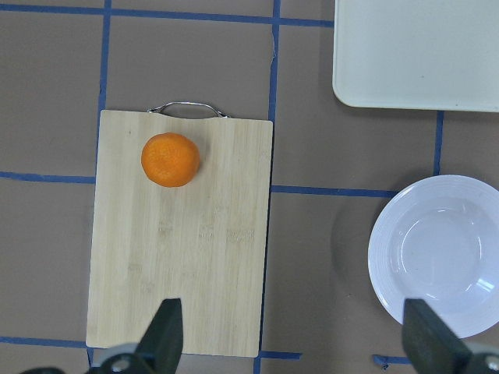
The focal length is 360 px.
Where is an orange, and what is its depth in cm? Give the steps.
Position in the image: (171, 159)
Opposite edges: (141, 160), (199, 160)
Span in the image = 199 - 141 = 58 px
Physical span ≈ 7.3 cm
Distance from the camera = focal length * physical span / span in the image = 360 * 7.3 / 58 = 45.3 cm
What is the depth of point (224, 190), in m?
0.51
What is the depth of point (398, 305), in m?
0.50
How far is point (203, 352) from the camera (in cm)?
51.1
